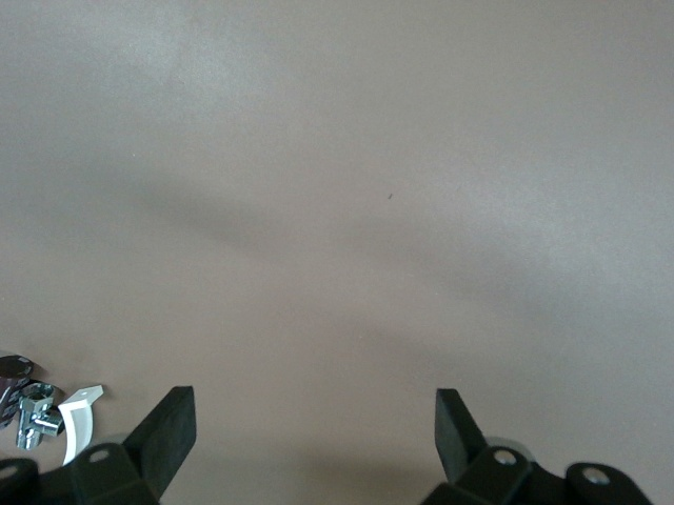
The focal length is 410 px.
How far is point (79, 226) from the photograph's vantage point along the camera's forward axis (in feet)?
1.083

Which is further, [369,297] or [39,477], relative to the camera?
[369,297]

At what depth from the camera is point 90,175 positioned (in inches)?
12.62

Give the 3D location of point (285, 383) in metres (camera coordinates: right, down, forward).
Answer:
(-0.049, 0.113, 0.365)

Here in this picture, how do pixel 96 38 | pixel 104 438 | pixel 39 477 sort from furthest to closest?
1. pixel 104 438
2. pixel 96 38
3. pixel 39 477

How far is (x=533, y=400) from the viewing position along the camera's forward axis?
37.1 centimetres

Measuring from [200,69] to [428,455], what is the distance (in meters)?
0.386

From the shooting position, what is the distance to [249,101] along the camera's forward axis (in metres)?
0.309

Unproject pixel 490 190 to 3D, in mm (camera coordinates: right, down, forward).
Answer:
(120, -53, 326)

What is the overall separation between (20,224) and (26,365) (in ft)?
0.409

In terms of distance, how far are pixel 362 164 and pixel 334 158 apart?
0.075 feet

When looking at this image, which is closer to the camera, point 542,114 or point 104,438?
point 542,114

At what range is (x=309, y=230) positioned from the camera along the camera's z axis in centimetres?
33.2

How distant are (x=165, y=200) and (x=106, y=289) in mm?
95

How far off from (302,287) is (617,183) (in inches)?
10.59

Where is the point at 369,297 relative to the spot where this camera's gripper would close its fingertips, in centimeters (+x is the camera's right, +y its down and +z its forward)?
(3.5, -2.8, 18.2)

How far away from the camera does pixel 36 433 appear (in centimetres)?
35.9

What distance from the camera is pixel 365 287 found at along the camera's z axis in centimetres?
34.4

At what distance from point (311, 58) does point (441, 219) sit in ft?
0.523

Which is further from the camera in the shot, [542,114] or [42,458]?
[42,458]

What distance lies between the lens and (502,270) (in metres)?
0.342

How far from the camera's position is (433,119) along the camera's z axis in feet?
1.027

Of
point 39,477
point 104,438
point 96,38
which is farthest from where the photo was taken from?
point 104,438

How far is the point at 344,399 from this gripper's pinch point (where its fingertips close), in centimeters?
21.6

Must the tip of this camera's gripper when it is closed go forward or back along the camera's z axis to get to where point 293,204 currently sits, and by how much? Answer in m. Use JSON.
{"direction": "forward", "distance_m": 0.163}

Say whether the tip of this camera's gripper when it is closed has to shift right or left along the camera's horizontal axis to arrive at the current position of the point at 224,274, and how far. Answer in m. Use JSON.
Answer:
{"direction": "left", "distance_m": 0.086}

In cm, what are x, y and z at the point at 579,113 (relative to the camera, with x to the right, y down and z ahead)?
(18.5, -11.1, 31.3)
